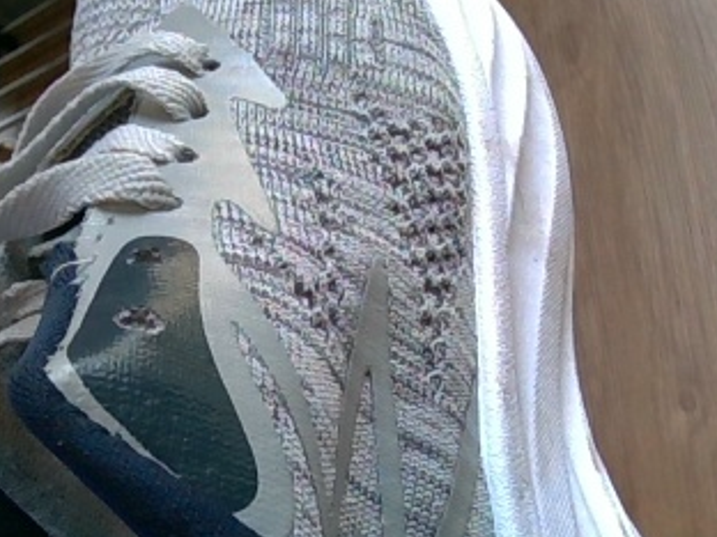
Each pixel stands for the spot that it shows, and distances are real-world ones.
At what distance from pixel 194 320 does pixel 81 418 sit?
0.02 meters

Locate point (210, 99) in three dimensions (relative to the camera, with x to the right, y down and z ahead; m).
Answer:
(-0.022, -0.024, 0.134)

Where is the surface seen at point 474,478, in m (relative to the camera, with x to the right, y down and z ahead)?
(0.016, 0.029, 0.126)

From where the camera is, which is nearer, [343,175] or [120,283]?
[120,283]

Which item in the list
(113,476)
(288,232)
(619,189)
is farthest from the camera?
(619,189)

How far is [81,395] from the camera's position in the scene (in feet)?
0.27

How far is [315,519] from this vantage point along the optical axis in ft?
0.29

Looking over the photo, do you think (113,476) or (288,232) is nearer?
(113,476)

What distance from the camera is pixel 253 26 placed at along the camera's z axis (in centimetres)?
15.4

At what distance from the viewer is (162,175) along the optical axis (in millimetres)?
114

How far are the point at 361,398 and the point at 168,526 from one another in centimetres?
4.1

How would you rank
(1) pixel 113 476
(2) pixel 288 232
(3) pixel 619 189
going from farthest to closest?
(3) pixel 619 189 > (2) pixel 288 232 > (1) pixel 113 476

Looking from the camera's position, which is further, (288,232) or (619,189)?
(619,189)

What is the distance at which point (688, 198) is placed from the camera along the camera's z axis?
65.0 centimetres

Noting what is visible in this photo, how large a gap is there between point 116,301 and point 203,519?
2.7 cm

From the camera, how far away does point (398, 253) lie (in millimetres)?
133

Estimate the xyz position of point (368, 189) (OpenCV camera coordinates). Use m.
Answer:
(0.001, -0.011, 0.135)

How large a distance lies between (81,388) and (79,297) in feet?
0.05

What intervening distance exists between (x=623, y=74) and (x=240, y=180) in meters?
0.64

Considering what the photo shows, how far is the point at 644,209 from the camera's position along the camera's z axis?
66.1 cm

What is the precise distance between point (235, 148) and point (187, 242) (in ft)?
0.08

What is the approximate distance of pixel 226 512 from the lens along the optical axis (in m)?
0.08

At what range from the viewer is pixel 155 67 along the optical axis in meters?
0.14
